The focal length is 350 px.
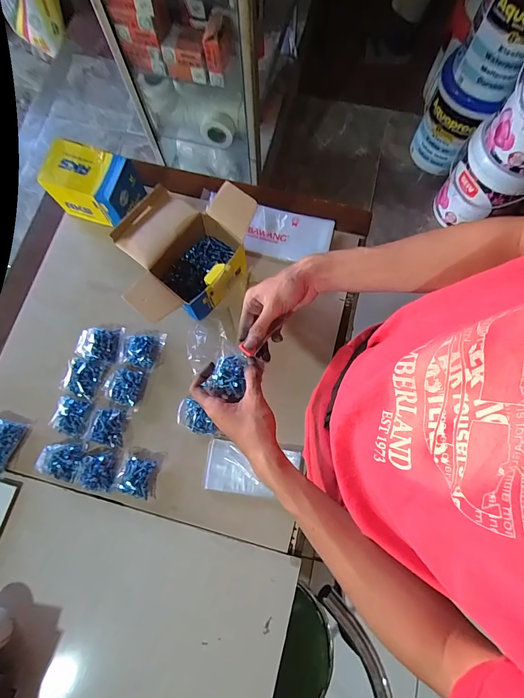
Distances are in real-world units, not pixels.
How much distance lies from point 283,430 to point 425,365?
1.215 ft

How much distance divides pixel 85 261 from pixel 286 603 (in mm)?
710

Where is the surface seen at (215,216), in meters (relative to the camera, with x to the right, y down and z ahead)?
(-0.079, -0.228, 0.598)

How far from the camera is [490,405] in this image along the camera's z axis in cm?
23.0

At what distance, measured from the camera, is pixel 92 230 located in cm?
70.8

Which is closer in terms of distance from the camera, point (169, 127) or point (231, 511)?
point (231, 511)

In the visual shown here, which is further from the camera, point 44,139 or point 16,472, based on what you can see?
point 44,139

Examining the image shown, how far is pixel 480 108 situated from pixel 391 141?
457 mm

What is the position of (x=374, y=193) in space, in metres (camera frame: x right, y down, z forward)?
(0.547, -0.755, 1.685)

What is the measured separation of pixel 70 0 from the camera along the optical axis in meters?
1.918

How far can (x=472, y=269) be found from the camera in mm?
378

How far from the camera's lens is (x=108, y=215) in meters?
0.662

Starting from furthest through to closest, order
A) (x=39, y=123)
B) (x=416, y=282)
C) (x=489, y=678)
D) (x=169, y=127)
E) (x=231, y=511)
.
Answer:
(x=39, y=123), (x=169, y=127), (x=231, y=511), (x=416, y=282), (x=489, y=678)

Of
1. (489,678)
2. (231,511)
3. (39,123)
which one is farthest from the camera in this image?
(39,123)

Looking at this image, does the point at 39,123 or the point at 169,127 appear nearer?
the point at 169,127

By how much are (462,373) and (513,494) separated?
0.285ft

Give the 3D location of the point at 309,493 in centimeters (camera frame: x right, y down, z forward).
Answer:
(5.0, 15.3, 36.9)

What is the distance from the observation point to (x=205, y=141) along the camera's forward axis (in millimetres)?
1193

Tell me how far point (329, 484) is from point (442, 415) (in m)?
0.185

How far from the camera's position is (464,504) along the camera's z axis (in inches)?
8.74

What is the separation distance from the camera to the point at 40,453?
600 mm

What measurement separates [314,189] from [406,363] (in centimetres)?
171.0

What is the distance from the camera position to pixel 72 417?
597 mm
